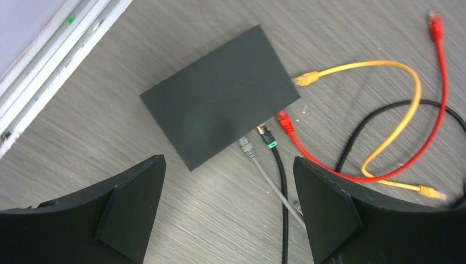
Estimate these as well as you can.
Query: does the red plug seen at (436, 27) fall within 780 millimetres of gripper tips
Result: yes
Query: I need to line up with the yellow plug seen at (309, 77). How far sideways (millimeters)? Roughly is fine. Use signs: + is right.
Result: +103
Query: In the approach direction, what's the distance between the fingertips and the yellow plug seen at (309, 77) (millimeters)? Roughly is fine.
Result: 168
